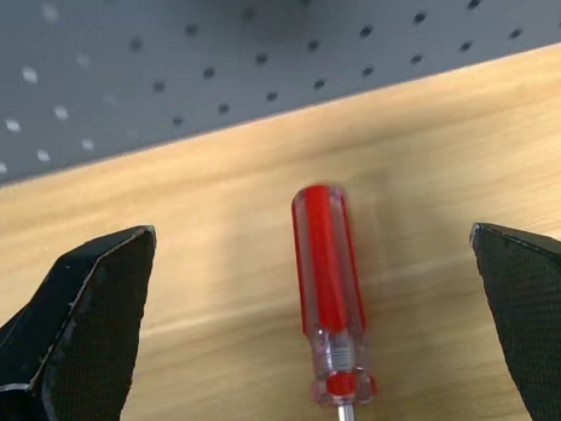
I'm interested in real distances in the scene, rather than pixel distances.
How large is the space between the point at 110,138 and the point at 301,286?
13.1 centimetres

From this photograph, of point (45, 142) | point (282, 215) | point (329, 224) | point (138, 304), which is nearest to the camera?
point (138, 304)

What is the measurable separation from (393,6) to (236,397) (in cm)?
17.3

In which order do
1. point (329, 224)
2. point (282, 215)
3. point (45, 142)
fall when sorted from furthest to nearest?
point (45, 142) > point (282, 215) > point (329, 224)

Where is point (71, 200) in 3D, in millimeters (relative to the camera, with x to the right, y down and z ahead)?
(-105, -5, 235)

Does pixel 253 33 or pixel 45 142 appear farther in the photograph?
pixel 45 142

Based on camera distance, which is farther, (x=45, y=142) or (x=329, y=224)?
(x=45, y=142)

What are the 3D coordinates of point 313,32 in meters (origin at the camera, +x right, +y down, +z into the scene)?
(0.014, -0.079, 0.209)

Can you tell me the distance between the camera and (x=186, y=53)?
20.7 centimetres

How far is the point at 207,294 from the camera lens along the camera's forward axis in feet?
0.64

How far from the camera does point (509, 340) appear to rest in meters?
0.09

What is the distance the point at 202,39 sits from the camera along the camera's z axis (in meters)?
0.20

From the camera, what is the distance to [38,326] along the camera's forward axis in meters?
0.06

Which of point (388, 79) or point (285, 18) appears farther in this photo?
point (388, 79)

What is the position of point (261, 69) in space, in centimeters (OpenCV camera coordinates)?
(-0.9, -6.6, 22.1)

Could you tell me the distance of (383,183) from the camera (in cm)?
21.0

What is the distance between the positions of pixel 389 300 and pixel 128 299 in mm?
122

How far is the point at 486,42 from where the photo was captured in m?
0.23

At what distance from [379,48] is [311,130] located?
0.05 meters

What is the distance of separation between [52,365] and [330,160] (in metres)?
0.17

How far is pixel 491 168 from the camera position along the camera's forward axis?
0.20 meters

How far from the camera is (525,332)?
0.278 feet

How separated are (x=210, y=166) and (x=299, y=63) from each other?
0.211ft
